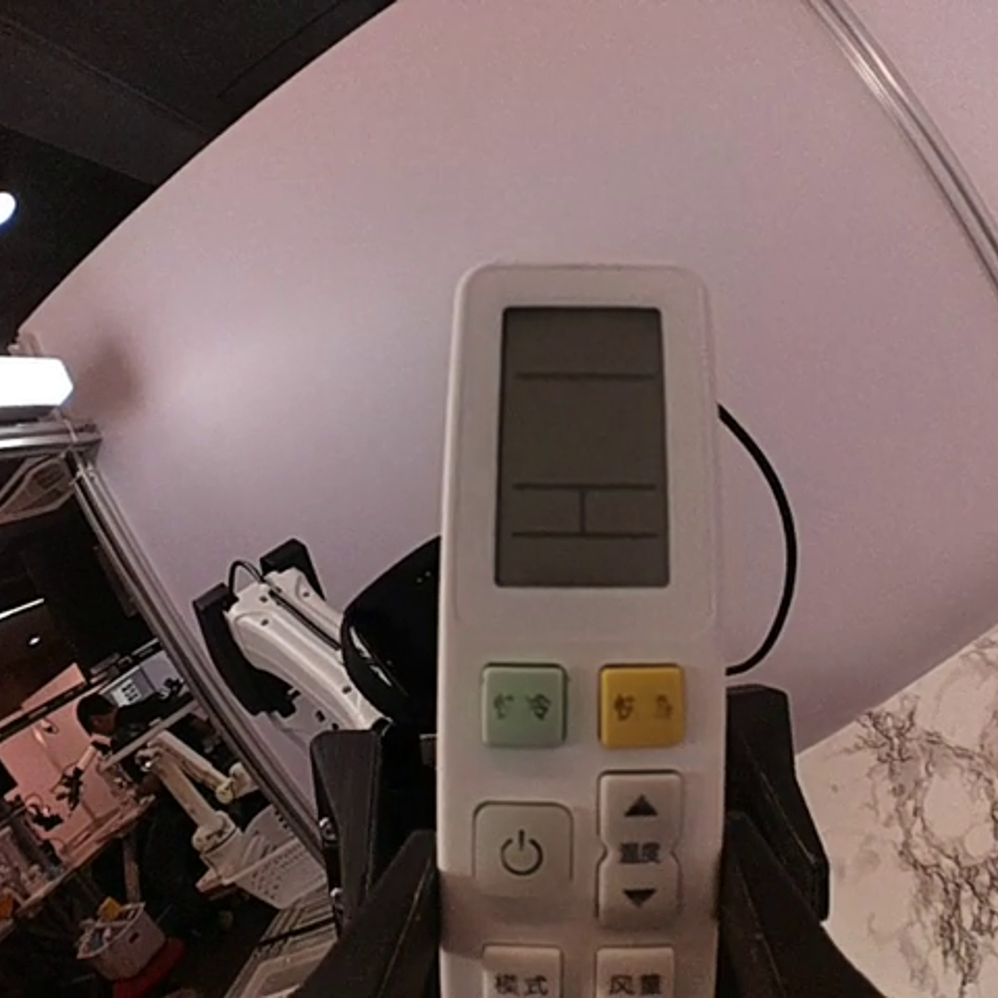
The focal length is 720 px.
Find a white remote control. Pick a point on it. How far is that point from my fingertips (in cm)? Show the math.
Where the fingertips would meet: at (575, 852), depth ≈ 9.4 cm
White remote control: at (579, 666), depth ≈ 8.4 cm
Ahead = object depth - fingertip depth = 8.4 - 9.4 = -1.0 cm
Right of the fingertips ≈ 0.0 cm
Down from the fingertips ≈ -3.1 cm
Distance = sqrt(ahead^2 + right^2 + down^2) = sqrt((-1.0)^2 + 0.0^2 + (-3.1)^2) = 3.3 cm
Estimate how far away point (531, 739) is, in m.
0.081
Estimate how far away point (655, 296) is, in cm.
9.4
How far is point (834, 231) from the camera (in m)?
0.678
